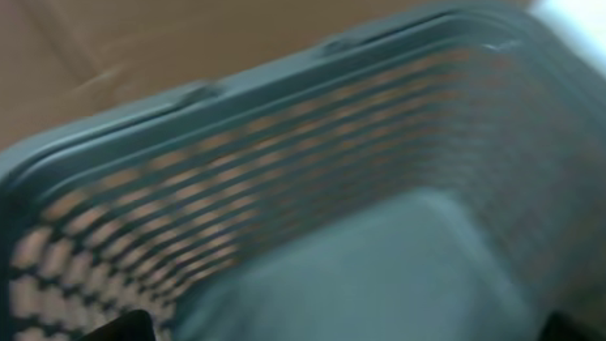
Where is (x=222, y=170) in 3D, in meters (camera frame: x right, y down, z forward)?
(-0.065, 0.000, 0.360)

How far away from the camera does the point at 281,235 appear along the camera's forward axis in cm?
47.4

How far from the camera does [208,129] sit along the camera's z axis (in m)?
0.321

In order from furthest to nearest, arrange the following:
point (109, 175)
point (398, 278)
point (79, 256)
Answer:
point (398, 278)
point (79, 256)
point (109, 175)

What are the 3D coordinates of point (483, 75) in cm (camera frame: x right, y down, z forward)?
(16.0, -8.4, 36.2)

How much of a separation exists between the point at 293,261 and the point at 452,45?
288 millimetres

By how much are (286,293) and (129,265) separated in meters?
0.167

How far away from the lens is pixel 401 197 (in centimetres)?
51.6

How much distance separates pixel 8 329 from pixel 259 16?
0.349m

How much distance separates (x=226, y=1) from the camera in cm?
43.5

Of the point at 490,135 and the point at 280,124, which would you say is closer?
the point at 280,124

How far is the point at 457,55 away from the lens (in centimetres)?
35.9

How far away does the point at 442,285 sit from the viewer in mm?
456

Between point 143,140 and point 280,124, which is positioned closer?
point 143,140

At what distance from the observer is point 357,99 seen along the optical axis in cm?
36.0

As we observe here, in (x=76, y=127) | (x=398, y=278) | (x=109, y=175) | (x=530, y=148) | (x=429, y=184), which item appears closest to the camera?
(x=76, y=127)

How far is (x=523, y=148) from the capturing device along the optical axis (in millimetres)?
364

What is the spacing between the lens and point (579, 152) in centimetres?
30.6

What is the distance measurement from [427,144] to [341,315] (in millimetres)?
208

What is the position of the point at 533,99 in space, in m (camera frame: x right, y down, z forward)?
(0.188, -0.058, 0.330)

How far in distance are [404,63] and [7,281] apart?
0.313 m

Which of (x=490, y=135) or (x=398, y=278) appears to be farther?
(x=398, y=278)

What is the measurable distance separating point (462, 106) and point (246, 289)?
0.303 m
